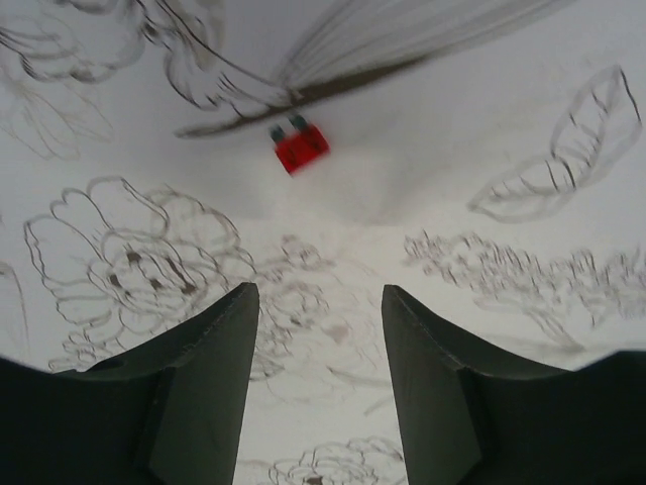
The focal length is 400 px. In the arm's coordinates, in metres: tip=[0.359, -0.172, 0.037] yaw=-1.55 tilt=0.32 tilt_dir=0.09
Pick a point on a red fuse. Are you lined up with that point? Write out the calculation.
Red fuse: at (297, 151)
Spot straight below the gripper: (310, 248)
Error right in the image ≈ -0.004 m
Error up in the image ≈ 0.045 m
Image right, in the arm's axes = (cos(yaw), sin(yaw)) = (cos(-1.55), sin(-1.55)) = (0.021, -1.000)
Image up, in the arm's axes = (-sin(yaw), cos(yaw)) = (1.000, 0.021)
Move = error right * image right + error up * image up = -0.004 * (0.021, -1.000) + 0.045 * (1.000, 0.021) = (0.045, 0.005) m
Goal = tip + move = (0.359, -0.172) + (0.045, 0.005) = (0.404, -0.167) m
Distance to move = sqrt(0.045^2 + 0.005^2) = 0.045 m
Lined up (within 0.02 m)? 0.045 >= 0.02, so no
